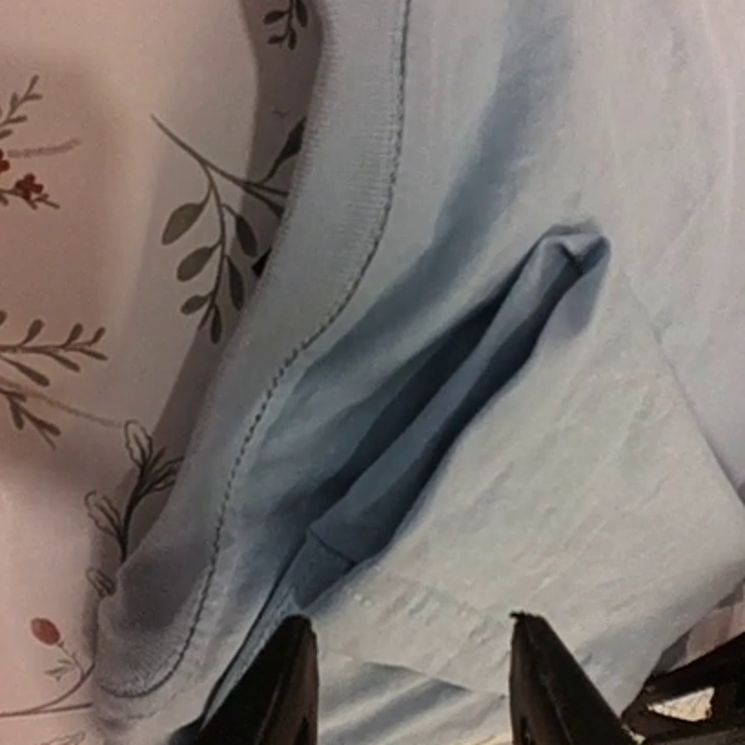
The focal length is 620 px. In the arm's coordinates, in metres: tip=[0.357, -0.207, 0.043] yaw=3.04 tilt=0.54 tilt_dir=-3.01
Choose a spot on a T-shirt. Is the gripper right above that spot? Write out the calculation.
T-shirt: at (653, 226)
Going straight down, the gripper lands at: (345, 555)
Offset right in the image ≈ 0.098 m
Offset up in the image ≈ 0.054 m
Image right, in the arm's axes = (cos(yaw), sin(yaw)) = (cos(3.04), sin(3.04)) = (-0.995, 0.101)
Image up, in the arm's axes = (-sin(yaw), cos(yaw)) = (-0.101, -0.995)
Move = offset right × image right + offset up × image up = 0.098 × (-0.995, 0.101) + 0.054 × (-0.101, -0.995) = (-0.103, -0.044) m
Target = tip + move = (0.357, -0.207) + (-0.103, -0.044) = (0.254, -0.251) m
Distance to move = √((-0.103)² + (-0.044)²) = 0.112 m
Lined up (within 0.02 m)? 0.112 ≥ 0.02, so no
